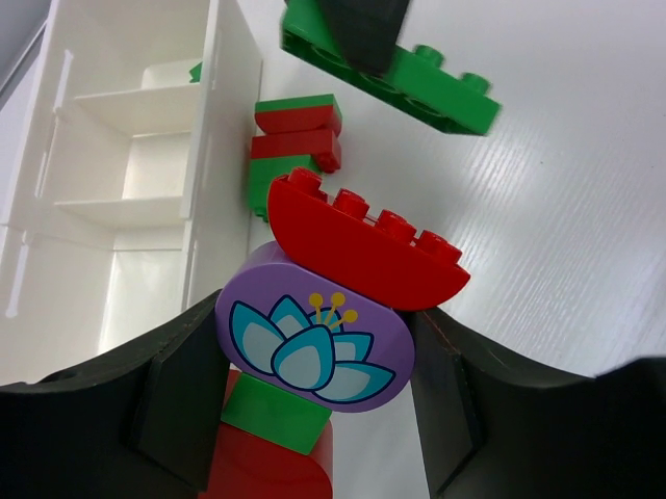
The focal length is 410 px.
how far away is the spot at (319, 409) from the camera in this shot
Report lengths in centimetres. 13.0 cm
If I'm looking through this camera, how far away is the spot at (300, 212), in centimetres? 11.3 cm
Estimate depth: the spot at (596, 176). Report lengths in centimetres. 27.7 cm
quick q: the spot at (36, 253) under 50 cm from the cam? Yes
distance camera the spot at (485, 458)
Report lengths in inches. 2.7 in
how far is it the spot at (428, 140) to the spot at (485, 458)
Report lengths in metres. 0.273 m
